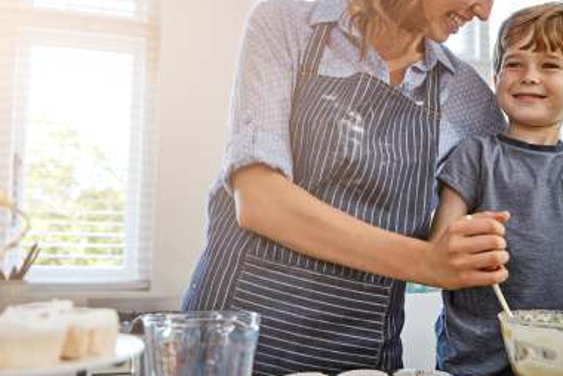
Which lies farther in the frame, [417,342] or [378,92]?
[417,342]

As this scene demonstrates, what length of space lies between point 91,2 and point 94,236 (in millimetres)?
1004

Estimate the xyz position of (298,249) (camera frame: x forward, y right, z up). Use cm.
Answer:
(115, 3, -10)

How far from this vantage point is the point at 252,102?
1.19 meters

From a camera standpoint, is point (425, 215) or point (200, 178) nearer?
point (425, 215)

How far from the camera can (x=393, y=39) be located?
4.49ft

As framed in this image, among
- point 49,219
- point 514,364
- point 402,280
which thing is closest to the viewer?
point 514,364

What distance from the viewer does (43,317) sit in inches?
22.4

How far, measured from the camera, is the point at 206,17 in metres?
3.07

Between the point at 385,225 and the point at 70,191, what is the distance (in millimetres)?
2034

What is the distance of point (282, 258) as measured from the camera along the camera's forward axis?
121cm

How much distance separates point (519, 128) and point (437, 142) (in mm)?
196

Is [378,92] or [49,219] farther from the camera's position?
[49,219]

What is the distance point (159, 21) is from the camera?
308cm

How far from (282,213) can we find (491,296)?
0.44m

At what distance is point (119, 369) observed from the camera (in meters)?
2.53

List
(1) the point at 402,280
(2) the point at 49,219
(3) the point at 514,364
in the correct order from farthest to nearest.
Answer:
(2) the point at 49,219 > (1) the point at 402,280 > (3) the point at 514,364

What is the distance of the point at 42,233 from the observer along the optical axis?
297 cm

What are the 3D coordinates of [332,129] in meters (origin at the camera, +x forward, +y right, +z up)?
(1.25, 0.09, 0.10)

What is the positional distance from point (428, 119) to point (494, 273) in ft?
1.37

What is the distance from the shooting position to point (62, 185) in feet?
9.78

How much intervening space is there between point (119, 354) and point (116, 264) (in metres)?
2.57

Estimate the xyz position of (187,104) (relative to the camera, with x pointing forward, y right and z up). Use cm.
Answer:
(304, -40, 36)
